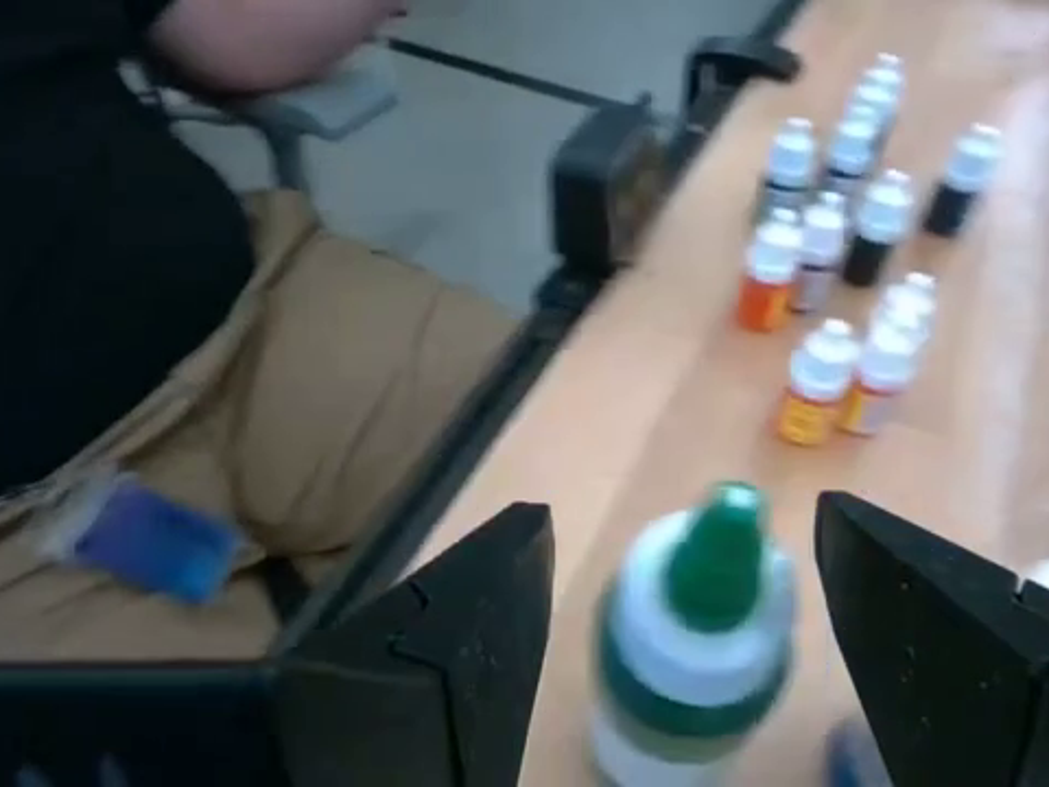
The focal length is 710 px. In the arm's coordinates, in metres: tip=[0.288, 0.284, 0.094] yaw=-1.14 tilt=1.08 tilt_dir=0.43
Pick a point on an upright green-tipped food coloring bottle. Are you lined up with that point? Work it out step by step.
Upright green-tipped food coloring bottle: at (696, 624)
Where the gripper would land if lowered vertically: (687, 522)
Error right in the image ~ 0.000 m
Error up in the image ~ -0.014 m
Image right, in the arm's axes = (cos(yaw), sin(yaw)) = (cos(-1.14), sin(-1.14)) = (0.418, -0.909)
Image up, in the arm's axes = (-sin(yaw), cos(yaw)) = (0.909, 0.418)
Move = error right * image right + error up * image up = 0.000 * (0.418, -0.909) + (-0.014) * (0.909, 0.418) = (-0.013, -0.006) m
New position = tip + move = (0.288, 0.284) + (-0.013, -0.006) = (0.275, 0.278) m
Distance to move = sqrt((-0.013)**2 + (-0.006)**2) = 0.014 m
Lined up (within 0.02 m)? 0.014 < 0.02, so yes
